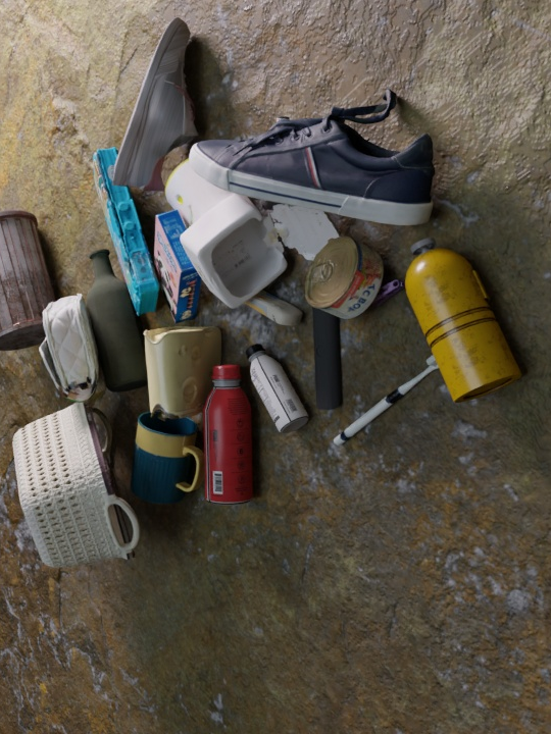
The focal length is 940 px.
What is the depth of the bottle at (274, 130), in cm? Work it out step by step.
Edge pixels: (282, 116), (269, 203)
Actual size parallel to the image plane ~ 10.7 cm
Apparent size = sqrt((282 - 269)**2 + (203 - 116)**2) = 88 px
Distance = focal length * actual size / apparent size = 940 * 10.7 / 88 = 114.3 cm
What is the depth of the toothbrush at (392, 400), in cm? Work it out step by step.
Edge pixels: (334, 444), (435, 360)
Actual size parallel to the image plane ~ 14.6 cm
Apparent size = sqrt((435 - 334)**2 + (444 - 360)**2) = 131 px
Distance = focal length * actual size / apparent size = 940 * 14.6 / 131 = 104.8 cm
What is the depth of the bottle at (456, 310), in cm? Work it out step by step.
Edge pixels: (422, 240), (489, 392)
Actual size parallel to the image plane ~ 16.6 cm
Apparent size = sqrt((489 - 422)**2 + (392 - 240)**2) = 166 px
Distance = focal length * actual size / apparent size = 940 * 16.6 / 166 = 94.0 cm
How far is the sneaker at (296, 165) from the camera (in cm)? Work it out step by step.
Edge pixels: (226, 190), (429, 136)
Actual size parallel to the image plane ~ 22.9 cm
Apparent size = sqrt((429 - 226)**2 + (190 - 136)**2) = 210 px
Distance = focal length * actual size / apparent size = 940 * 22.9 / 210 = 102.5 cm
